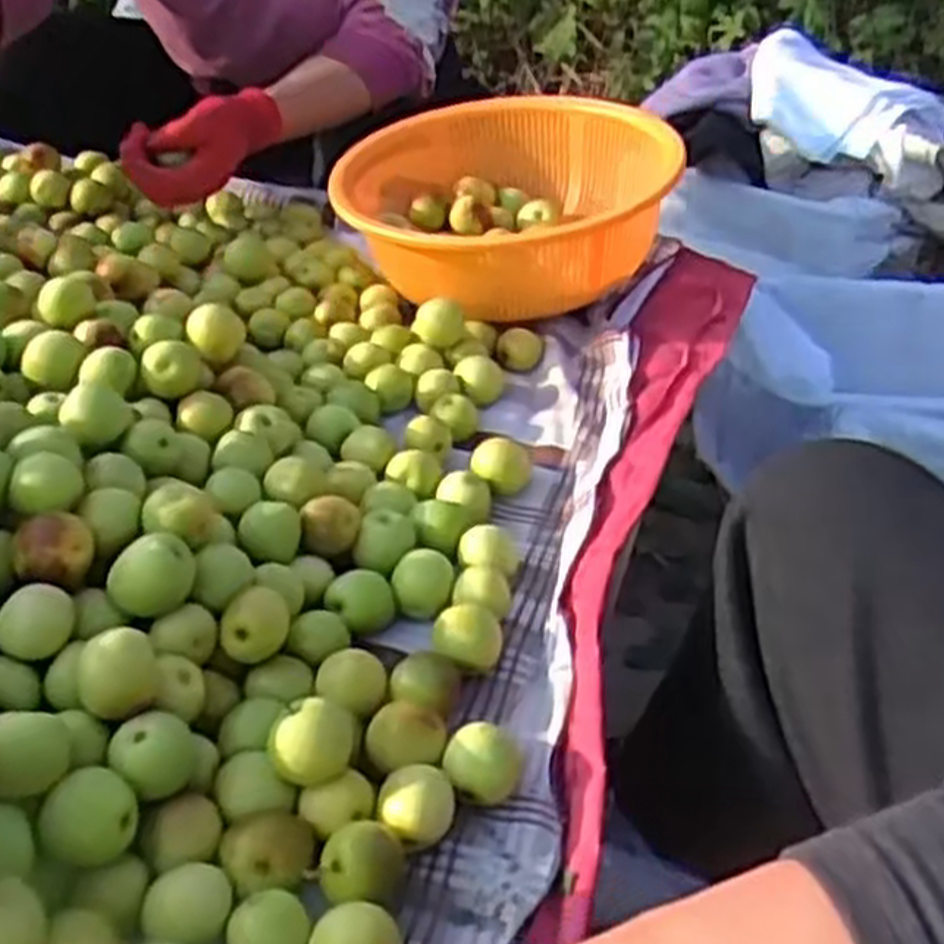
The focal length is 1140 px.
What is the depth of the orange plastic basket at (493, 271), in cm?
88.5
